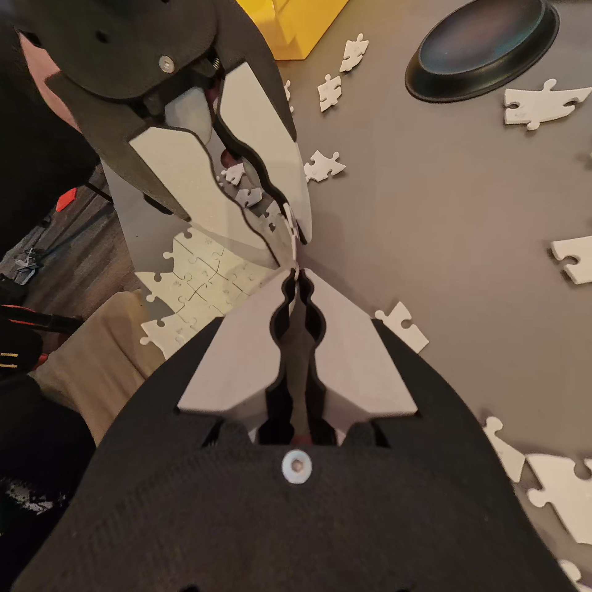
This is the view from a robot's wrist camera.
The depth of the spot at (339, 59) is 25.7 centimetres.
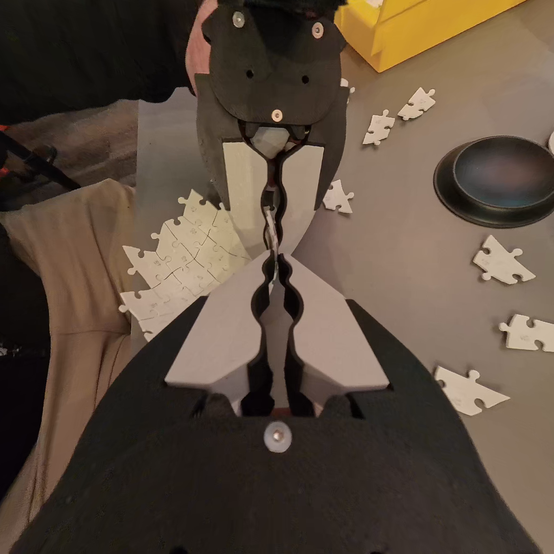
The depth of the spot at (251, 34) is 11.6 centimetres.
